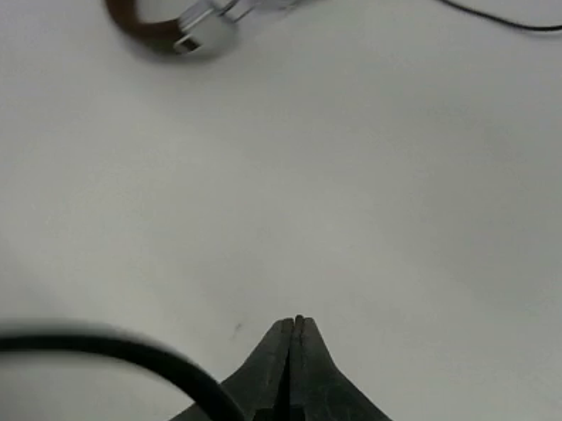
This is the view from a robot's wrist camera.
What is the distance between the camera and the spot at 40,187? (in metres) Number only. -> 0.464
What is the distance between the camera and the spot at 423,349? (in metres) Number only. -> 0.293
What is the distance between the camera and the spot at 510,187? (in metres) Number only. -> 0.298
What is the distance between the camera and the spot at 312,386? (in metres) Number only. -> 0.094
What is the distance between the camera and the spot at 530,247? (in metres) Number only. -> 0.284
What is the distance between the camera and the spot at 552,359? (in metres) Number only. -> 0.264
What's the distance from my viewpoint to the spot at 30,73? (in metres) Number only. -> 0.510
